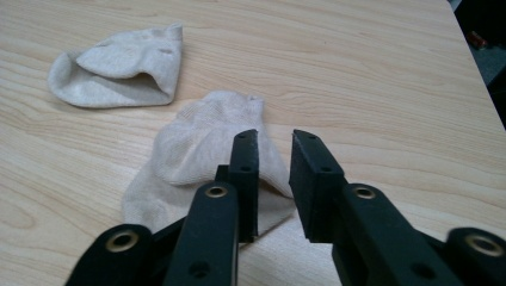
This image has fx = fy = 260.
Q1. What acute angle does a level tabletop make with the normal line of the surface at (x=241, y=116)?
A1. approximately 80°

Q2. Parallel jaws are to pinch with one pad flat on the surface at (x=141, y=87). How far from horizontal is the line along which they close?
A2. approximately 73°

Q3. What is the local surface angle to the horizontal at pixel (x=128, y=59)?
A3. approximately 13°

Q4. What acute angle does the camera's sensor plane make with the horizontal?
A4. approximately 39°

